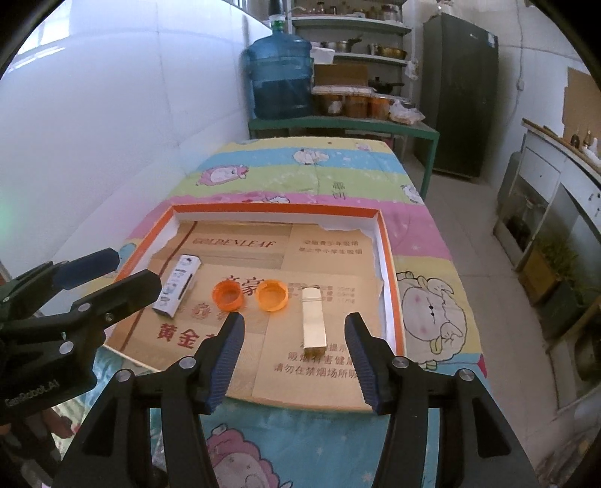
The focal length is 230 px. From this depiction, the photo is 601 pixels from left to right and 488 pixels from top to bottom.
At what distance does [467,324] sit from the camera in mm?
184

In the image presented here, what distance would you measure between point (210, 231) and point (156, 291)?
0.210 metres

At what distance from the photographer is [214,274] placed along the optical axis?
24.6 cm

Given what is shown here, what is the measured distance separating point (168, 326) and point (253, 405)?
0.390ft

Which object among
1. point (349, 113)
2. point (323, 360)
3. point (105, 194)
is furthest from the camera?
point (349, 113)

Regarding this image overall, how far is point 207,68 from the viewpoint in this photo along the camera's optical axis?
0.471 metres

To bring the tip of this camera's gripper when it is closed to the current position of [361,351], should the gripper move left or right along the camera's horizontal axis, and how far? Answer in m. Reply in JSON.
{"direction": "right", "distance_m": 0.026}

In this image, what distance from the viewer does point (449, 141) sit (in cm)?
143.1

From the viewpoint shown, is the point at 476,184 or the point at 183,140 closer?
the point at 183,140

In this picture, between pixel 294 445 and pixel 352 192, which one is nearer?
pixel 294 445

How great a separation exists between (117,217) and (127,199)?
0.042m

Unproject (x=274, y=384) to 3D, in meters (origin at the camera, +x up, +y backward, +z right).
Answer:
(-0.101, -0.165, -0.018)

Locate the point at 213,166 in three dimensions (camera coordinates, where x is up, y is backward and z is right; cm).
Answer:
(22.3, -50.9, -20.2)

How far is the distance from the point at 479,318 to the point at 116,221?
118.3cm

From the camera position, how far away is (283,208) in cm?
29.4

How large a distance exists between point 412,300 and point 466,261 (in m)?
1.034

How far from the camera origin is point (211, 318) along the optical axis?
0.208 metres

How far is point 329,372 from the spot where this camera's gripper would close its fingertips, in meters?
0.074

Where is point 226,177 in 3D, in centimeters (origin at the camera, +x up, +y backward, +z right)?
(16.6, -44.7, -14.5)

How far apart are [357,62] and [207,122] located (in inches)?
69.19

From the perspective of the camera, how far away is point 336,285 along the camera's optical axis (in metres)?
0.228

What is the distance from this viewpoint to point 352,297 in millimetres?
218

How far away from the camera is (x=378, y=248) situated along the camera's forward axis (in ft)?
0.850

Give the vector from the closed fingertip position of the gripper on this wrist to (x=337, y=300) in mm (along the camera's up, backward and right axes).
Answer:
(-4, -87, 38)

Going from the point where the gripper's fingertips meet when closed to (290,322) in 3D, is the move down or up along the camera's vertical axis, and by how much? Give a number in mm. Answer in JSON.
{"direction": "down", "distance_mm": 22}

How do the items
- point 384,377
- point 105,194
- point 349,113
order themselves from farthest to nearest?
point 349,113 > point 105,194 > point 384,377

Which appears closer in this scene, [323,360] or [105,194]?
[323,360]
